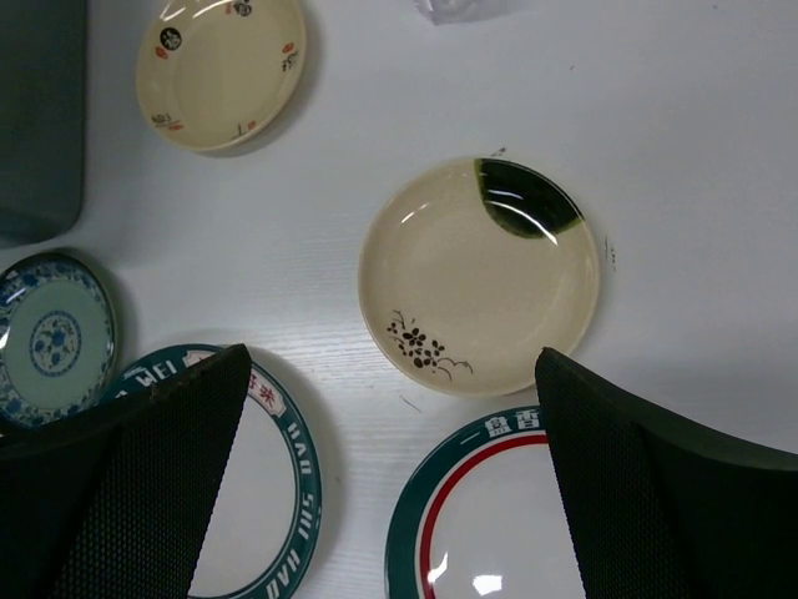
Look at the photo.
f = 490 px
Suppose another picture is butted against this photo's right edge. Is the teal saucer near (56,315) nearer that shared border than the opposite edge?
no
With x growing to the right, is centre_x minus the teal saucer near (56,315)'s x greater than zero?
yes
